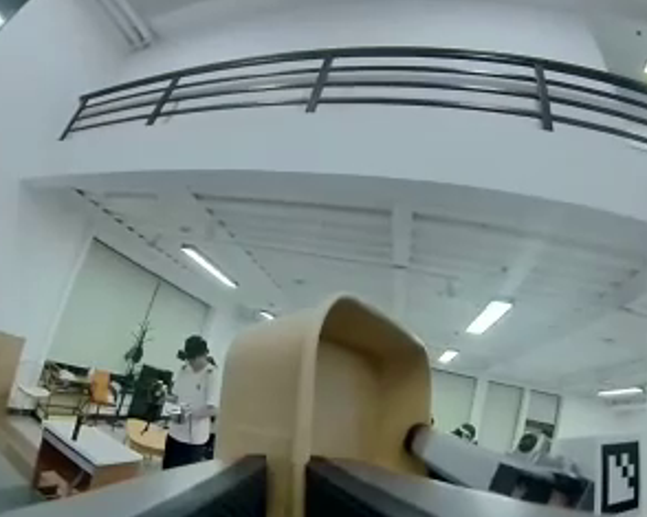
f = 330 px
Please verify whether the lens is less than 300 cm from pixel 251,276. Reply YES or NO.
NO
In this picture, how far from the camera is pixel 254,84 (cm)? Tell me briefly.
Somewhere near 262 cm.
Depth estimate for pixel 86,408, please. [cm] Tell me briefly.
Looks like 365 cm.
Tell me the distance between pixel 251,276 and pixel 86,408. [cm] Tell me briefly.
approx 310 cm
